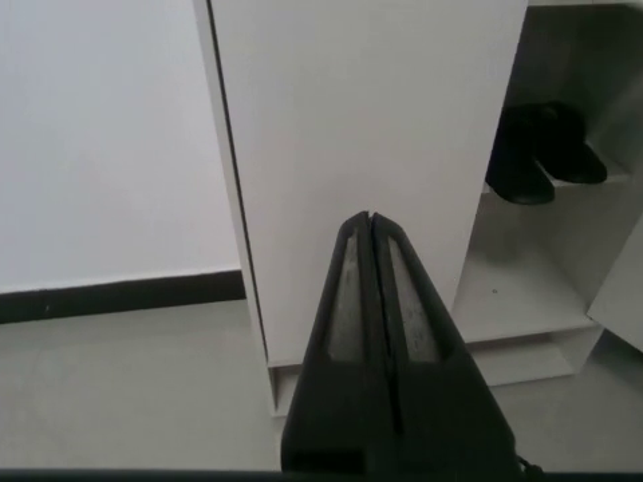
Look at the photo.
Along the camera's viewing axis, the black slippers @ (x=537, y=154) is 66.8 cm out.
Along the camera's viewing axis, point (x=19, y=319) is 92.7 cm out.
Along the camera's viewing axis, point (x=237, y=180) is 45.2 cm out.
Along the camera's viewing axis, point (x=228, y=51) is 37.5 cm out.
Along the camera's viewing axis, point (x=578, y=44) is 73.1 cm out.
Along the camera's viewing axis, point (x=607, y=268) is 69.4 cm out.
